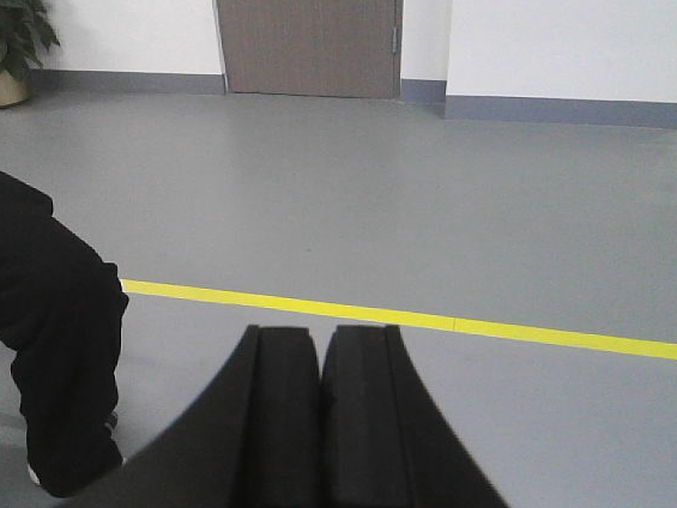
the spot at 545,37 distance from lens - 2.40 meters
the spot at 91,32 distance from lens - 3.13 meters
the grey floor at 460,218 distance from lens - 1.91 meters
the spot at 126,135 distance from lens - 2.67 meters
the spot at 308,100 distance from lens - 2.98 meters
